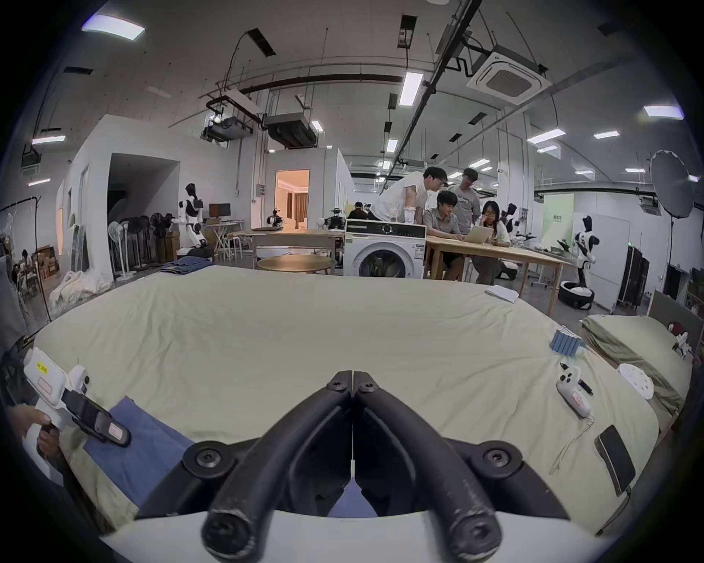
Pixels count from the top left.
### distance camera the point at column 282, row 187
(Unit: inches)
The camera is 248.1in from the point at column 282, row 187.

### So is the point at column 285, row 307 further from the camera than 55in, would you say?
No.

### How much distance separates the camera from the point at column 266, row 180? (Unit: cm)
The depth is 579.1cm.

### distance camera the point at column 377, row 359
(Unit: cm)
Maybe 41.0cm.

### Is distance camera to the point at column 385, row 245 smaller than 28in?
No.

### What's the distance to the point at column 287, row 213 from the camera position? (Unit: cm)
Estimated at 648.5cm.

